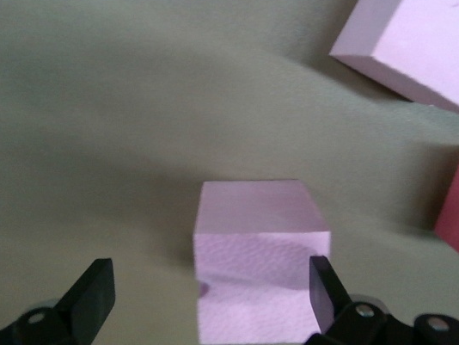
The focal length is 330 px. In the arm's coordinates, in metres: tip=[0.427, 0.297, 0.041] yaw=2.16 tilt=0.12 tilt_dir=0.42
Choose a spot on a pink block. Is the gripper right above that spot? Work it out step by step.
Pink block: at (253, 249)
Spot straight below the gripper: (212, 261)
Offset right in the picture ≈ 0.019 m
Offset up in the picture ≈ 0.018 m
Picture right, in the arm's axes = (cos(yaw), sin(yaw)) = (cos(2.16), sin(2.16)) = (-0.556, 0.831)
Picture up, in the arm's axes = (-sin(yaw), cos(yaw)) = (-0.831, -0.556)
Move = offset right · picture right + offset up · picture up = 0.019 · (-0.556, 0.831) + 0.018 · (-0.831, -0.556) = (-0.026, 0.006) m
Goal = tip + move = (0.427, 0.297) + (-0.026, 0.006) = (0.401, 0.303) m
Length of the move = √((-0.026)² + 0.006²) = 0.027 m
Lined up (within 0.02 m)? 0.027 ≥ 0.02, so no
